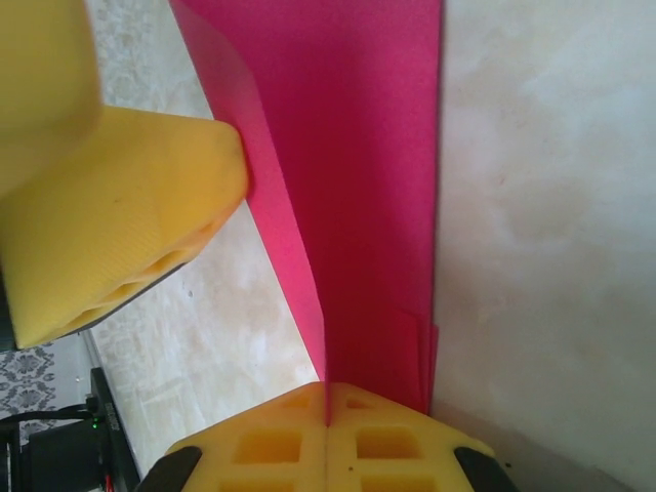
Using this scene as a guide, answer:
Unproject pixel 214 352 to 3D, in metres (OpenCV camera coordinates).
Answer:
(-0.047, 0.042, 0.167)

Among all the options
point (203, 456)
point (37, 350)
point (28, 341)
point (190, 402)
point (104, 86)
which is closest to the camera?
point (203, 456)

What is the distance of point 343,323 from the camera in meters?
0.09

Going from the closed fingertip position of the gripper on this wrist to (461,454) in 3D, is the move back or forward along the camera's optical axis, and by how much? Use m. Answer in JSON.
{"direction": "back", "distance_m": 0.033}

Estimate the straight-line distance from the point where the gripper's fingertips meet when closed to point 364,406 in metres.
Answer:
0.02

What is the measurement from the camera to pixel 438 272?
75 mm

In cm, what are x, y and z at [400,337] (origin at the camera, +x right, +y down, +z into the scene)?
(1.5, 1.8, 8.2)

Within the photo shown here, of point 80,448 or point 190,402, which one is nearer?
point 190,402

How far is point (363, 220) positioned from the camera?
0.09 meters

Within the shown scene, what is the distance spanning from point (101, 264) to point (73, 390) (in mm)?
653

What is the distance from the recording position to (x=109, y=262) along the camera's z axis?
7.6 cm

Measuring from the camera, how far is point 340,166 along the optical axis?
8.8 centimetres

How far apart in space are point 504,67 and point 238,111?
69mm

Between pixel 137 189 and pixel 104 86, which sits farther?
pixel 104 86

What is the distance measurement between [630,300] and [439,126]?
0.135 feet

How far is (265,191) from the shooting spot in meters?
0.11

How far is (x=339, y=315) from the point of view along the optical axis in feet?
0.31

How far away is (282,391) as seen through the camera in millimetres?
125

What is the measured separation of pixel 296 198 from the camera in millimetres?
100

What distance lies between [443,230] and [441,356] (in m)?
0.02

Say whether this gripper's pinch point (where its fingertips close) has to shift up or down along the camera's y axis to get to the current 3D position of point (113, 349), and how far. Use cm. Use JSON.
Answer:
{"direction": "down", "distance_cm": 5.5}

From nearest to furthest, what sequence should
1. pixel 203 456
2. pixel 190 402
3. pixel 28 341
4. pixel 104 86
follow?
pixel 203 456 < pixel 28 341 < pixel 190 402 < pixel 104 86

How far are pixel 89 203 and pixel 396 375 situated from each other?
0.227ft

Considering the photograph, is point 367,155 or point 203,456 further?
point 367,155

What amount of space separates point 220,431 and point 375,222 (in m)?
0.05

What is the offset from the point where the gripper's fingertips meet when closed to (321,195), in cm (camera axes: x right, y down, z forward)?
(-0.2, -4.8, 0.0)

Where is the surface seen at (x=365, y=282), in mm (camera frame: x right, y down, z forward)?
(8, 7, 88)
